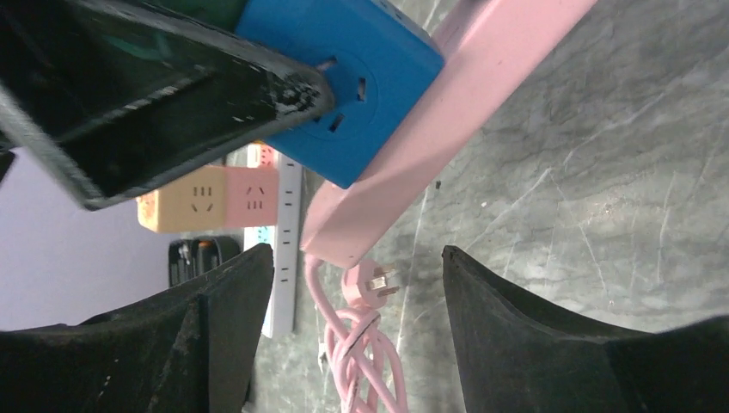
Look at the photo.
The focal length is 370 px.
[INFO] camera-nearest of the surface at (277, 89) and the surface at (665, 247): The surface at (277, 89)
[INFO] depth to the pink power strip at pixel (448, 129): 0.13 m
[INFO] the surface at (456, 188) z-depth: 0.26 m
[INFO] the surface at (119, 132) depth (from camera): 0.11 m
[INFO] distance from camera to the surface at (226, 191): 0.35 m
